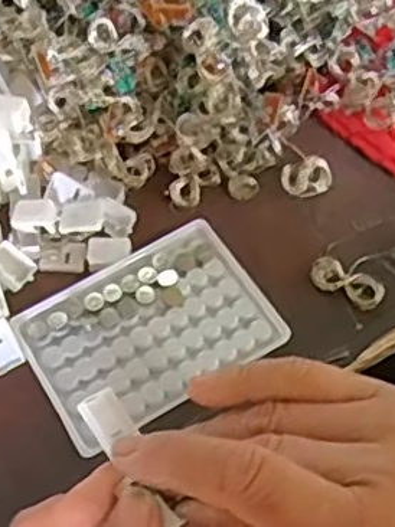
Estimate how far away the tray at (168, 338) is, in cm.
45.0
